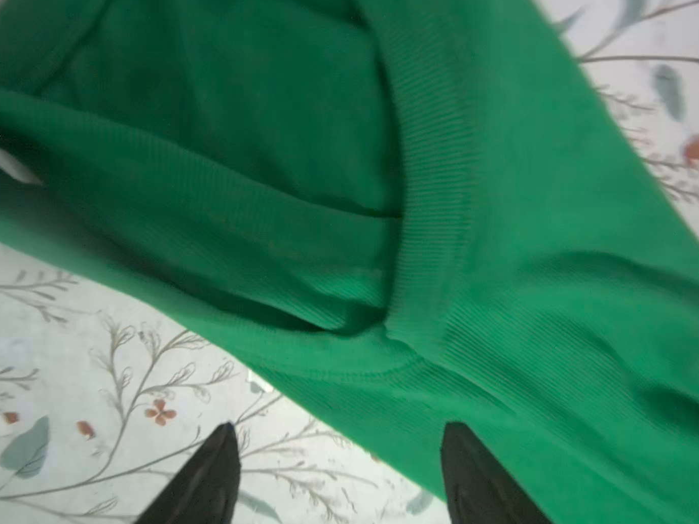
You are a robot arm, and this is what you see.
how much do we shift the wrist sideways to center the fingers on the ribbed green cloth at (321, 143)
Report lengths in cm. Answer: With respect to the gripper tips, the lateral displacement of the ribbed green cloth is 0.8 cm left.
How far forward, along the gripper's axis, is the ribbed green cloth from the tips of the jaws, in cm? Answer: For the fingertips to be even with the ribbed green cloth, the arm must advance 7.0 cm.
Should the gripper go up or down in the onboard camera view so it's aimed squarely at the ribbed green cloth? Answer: To line up on the ribbed green cloth, the camera view shows the gripper should go up.
